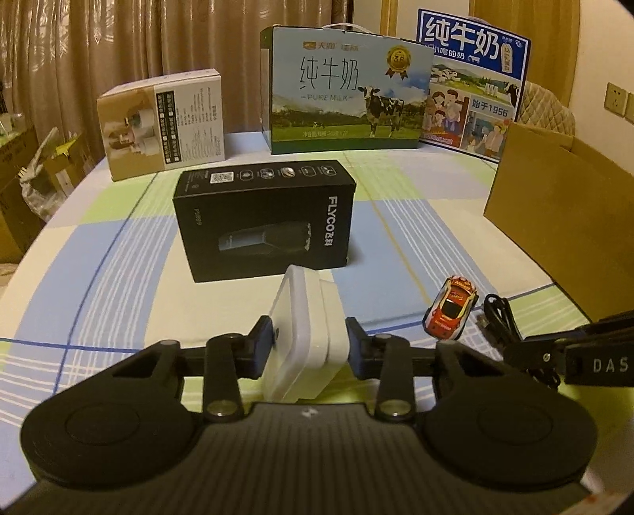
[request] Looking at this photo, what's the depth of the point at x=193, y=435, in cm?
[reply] 5.0 cm
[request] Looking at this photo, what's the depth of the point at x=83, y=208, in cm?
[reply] 31.2 cm
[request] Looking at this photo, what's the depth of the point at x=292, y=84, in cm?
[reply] 37.6 cm
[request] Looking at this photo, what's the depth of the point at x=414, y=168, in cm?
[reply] 43.7 cm
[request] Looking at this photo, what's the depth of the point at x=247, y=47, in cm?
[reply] 105.3 cm
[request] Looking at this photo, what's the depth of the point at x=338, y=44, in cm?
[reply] 35.0 cm
